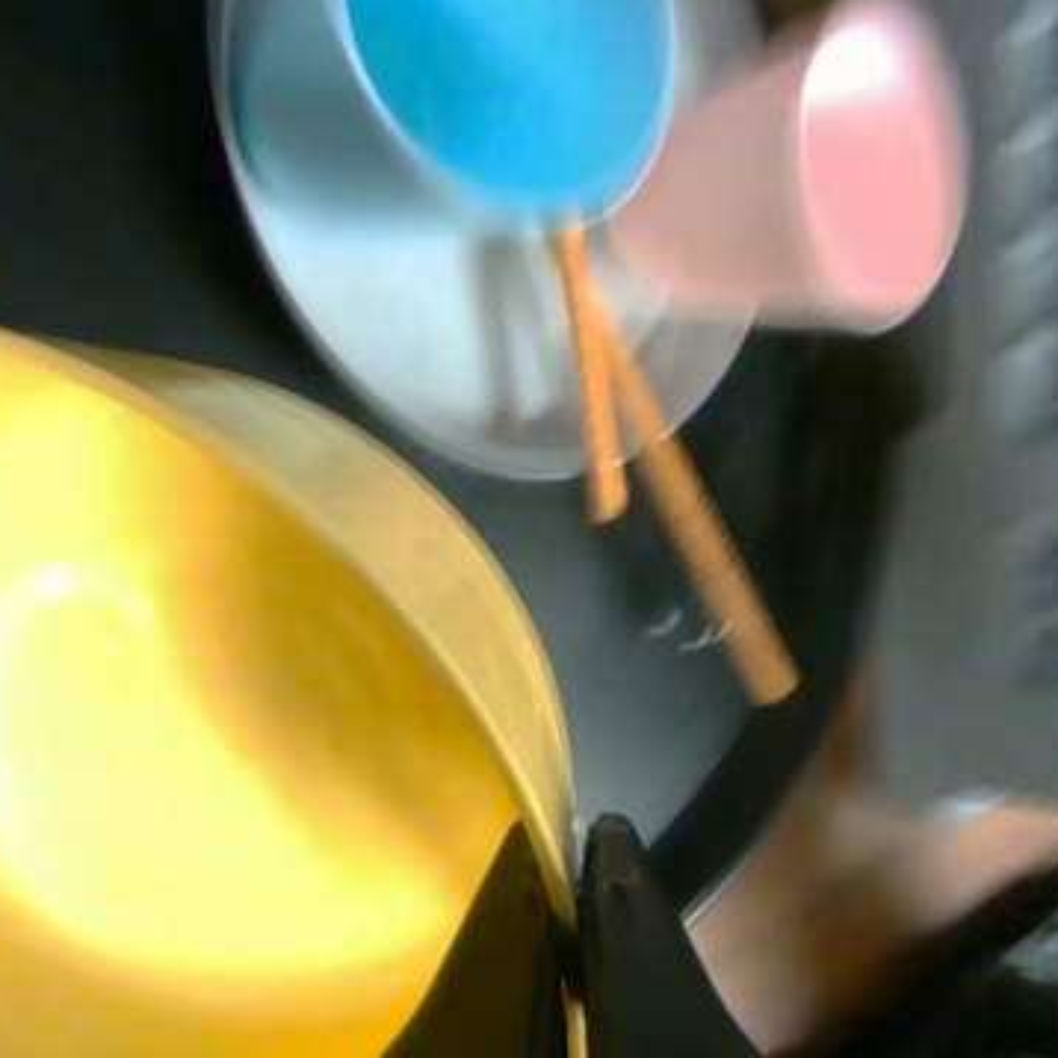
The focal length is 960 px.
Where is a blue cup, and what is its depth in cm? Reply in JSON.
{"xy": [438, 107], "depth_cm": 18.3}
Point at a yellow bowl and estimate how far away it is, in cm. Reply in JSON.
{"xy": [101, 734], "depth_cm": 14.1}
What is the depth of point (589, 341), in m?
0.276
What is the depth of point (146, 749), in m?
0.142
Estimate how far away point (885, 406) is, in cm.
38.7
